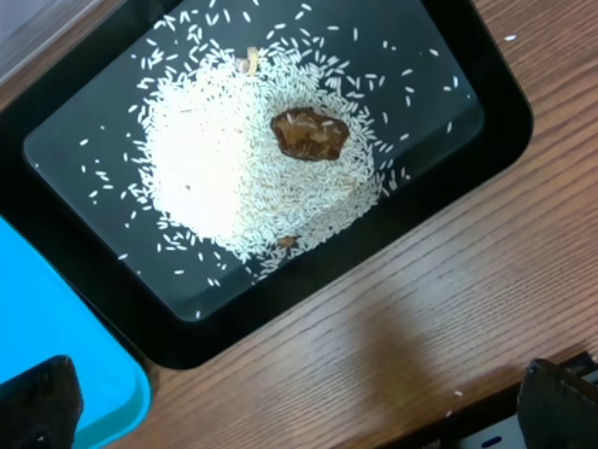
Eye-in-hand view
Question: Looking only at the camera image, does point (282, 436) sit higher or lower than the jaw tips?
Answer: lower

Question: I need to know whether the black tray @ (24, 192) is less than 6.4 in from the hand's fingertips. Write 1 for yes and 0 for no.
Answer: 0

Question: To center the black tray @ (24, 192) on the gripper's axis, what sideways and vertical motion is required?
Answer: 6.7 in to the left and 1.4 in down

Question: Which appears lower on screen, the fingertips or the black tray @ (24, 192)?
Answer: the fingertips

